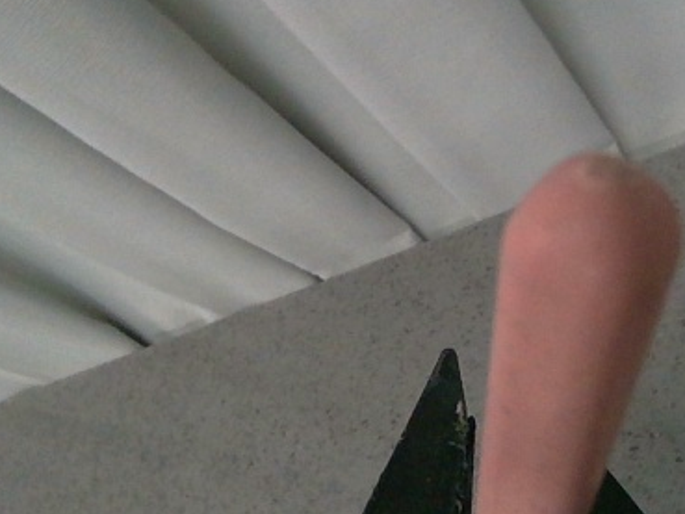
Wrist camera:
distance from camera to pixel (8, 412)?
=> 68.7 centimetres
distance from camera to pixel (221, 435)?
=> 52.1 centimetres
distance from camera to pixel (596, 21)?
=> 35.6 centimetres
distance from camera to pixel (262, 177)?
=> 40.8 centimetres
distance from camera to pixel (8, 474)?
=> 64.7 centimetres
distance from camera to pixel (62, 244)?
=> 47.2 centimetres
